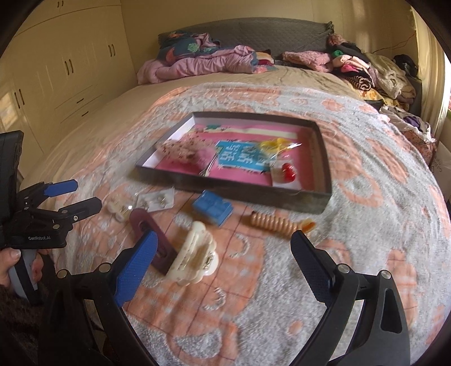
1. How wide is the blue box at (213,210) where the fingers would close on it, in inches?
approximately 1.8 inches
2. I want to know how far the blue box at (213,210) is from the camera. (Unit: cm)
approximately 20.1 centimetres
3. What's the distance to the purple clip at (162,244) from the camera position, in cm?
approximately 19.1 centimetres
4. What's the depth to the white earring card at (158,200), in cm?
approximately 23.9 centimetres
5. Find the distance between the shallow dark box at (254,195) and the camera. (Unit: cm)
approximately 21.9 centimetres
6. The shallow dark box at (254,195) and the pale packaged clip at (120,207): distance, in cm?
approximately 21.5 centimetres
